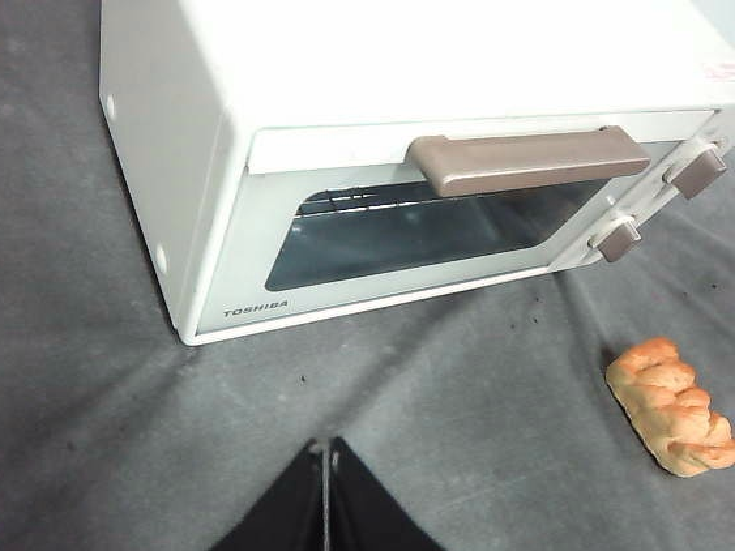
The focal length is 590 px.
Operator: If I widen the canvas only on the side where the bread at (672, 406) lies relative to the gripper, do I extend the left or right edge?
Options: left | right
Robot: right
Operator: If this photo were rotated a quarter turn clockwise, would the oven at (330, 78) end up below or above the handle at (526, 159)?
Options: above | below
Robot: above
Operator: A crop window is centered on the handle at (526, 159). To re-center it on the bread at (672, 406), which way should it slide, left or right?
Options: right | left
Robot: right
Operator: Would it be correct to say the bread at (672, 406) sits farther from the lens than the oven at (330, 78)?
Options: no | yes
Robot: yes
Operator: With equal real widths, which would appear narrower in the image: the bread at (672, 406) or the handle at (526, 159)?
Options: the bread | the handle
Robot: the bread
